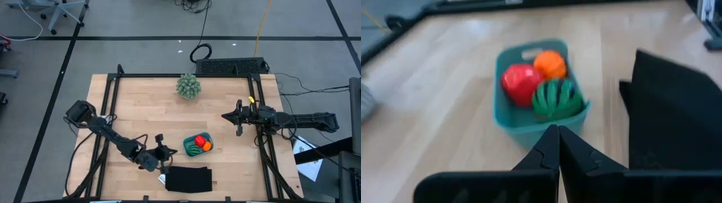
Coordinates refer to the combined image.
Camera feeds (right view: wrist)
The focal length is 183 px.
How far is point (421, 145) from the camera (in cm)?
25.9
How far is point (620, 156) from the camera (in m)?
0.21
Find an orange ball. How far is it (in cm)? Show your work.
Location: (550, 63)
Edge pixels: (534, 66), (565, 62)
Span in the image = √((565 − 534)² + (66 − 62)²) = 31 px
True span ≈ 4.5 cm
Depth = focal length × true span / span in the image = 183 × 4.5 / 31 = 26.6 cm
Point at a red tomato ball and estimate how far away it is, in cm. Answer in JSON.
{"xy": [521, 83], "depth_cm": 23.9}
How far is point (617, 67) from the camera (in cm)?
31.6
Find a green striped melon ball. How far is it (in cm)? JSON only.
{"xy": [557, 98], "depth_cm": 20.9}
